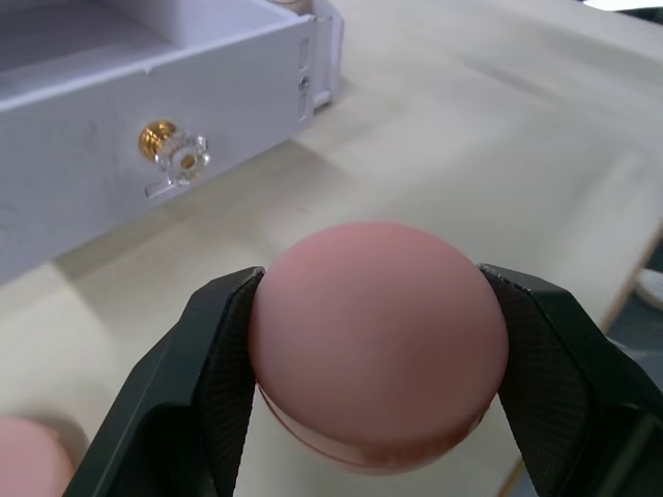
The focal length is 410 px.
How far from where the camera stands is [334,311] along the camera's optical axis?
0.252ft

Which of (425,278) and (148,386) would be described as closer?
(148,386)

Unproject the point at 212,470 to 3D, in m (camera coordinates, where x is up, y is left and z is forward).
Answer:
(-0.034, 0.017, 0.061)

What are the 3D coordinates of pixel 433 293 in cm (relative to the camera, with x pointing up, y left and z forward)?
(-1.0, -2.0, 7.9)

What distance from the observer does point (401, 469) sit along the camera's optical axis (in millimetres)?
67

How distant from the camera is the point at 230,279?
0.274ft

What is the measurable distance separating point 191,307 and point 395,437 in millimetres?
41

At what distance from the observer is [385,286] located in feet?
0.26

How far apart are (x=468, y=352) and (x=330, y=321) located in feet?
0.08

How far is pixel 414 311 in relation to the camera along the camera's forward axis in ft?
0.25

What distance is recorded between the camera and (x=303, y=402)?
0.07 m

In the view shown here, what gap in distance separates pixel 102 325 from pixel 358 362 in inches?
7.21

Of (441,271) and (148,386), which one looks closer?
(148,386)

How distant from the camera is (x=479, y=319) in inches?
3.03

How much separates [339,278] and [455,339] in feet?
0.08

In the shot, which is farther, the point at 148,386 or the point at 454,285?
the point at 454,285

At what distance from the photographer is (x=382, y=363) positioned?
7.1 centimetres

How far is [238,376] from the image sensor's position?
7.3 centimetres

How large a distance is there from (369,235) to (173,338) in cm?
4.5

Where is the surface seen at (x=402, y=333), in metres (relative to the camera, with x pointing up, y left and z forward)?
(-0.016, -0.013, 0.074)

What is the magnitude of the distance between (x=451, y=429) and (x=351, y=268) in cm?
3.4
